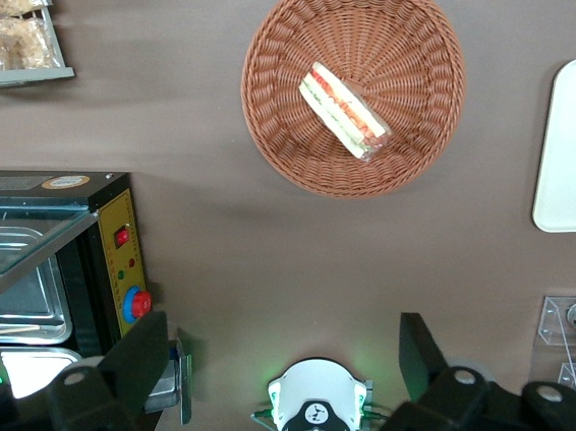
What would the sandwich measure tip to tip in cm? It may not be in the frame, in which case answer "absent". around 13.8 cm
